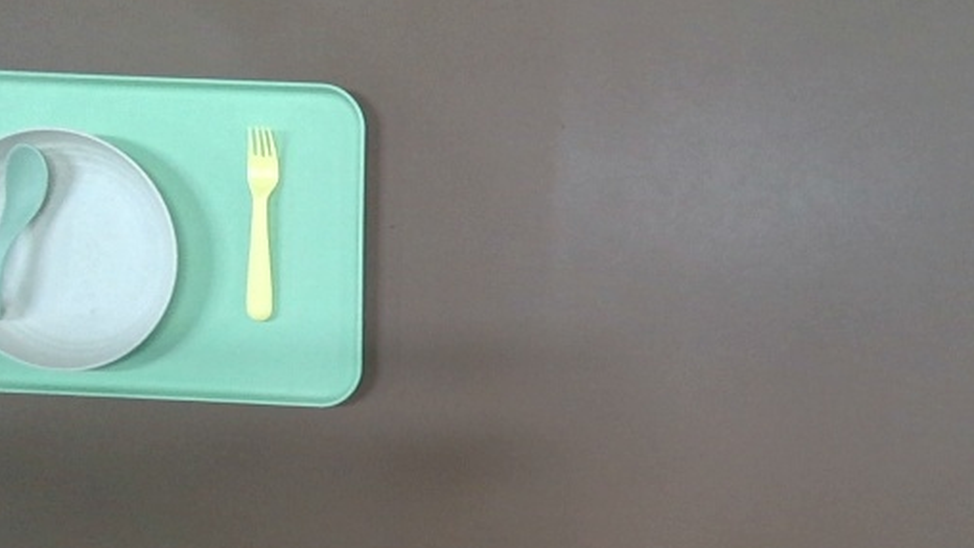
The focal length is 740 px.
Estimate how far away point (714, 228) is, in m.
0.612
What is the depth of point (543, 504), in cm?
64.4
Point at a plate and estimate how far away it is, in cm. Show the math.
Location: (79, 265)
Edge pixels: (70, 133), (70, 368)
Span in pixels = 368 − 133 = 235 px
Real span ≈ 19.8 cm
Distance = focal length × real span ÷ span in pixels = 740 × 19.8 ÷ 235 = 62.3 cm
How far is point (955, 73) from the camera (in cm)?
59.2
